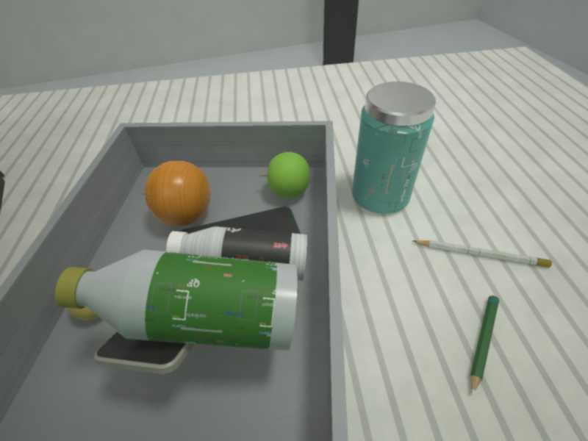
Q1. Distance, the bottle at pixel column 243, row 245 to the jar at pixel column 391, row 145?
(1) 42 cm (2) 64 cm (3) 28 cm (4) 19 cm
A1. 4

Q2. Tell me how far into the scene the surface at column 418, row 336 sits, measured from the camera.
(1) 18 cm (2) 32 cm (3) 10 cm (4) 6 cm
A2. 2

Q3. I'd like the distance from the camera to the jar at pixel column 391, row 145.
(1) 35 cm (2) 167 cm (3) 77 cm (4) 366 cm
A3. 1

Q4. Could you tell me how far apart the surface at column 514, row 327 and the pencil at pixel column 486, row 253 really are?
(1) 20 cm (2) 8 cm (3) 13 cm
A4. 2

